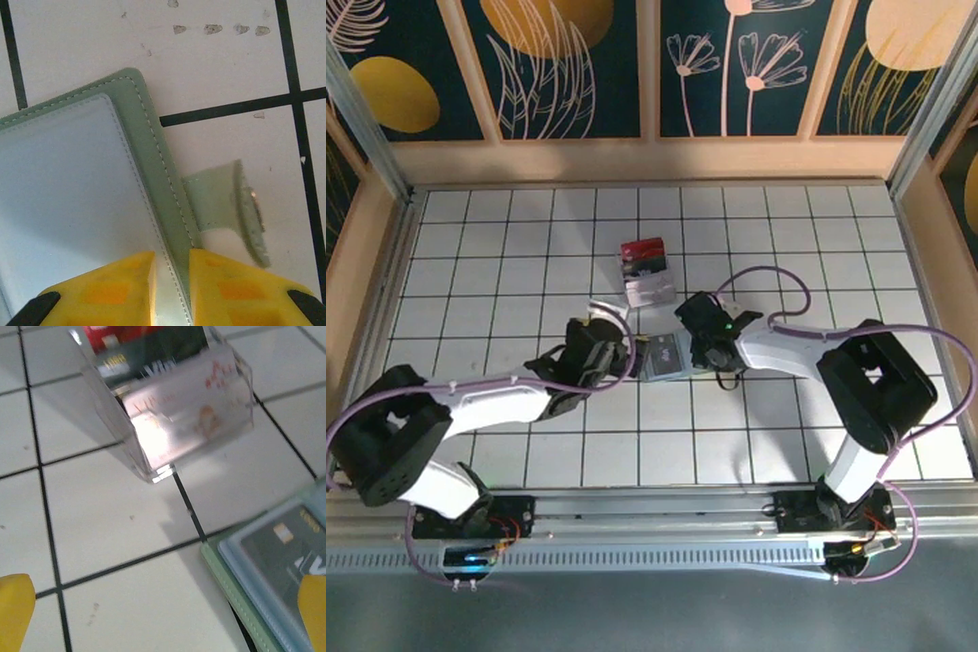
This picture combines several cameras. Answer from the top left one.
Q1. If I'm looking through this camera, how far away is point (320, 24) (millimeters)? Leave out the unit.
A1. 93

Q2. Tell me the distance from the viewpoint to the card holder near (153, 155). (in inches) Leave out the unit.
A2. 3.8

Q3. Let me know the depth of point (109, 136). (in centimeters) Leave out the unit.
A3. 9.7

